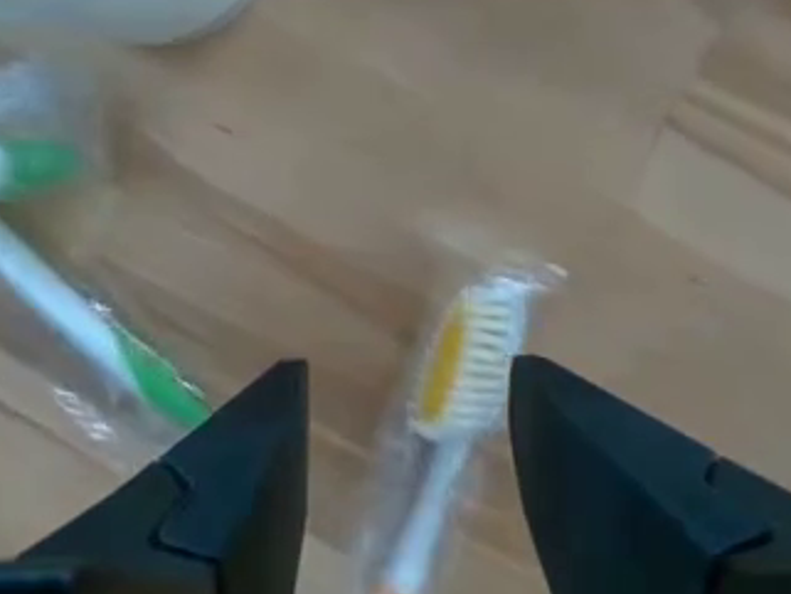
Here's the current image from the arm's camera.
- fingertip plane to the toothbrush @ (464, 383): 3 cm
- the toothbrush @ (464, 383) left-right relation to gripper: right
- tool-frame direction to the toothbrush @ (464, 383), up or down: down
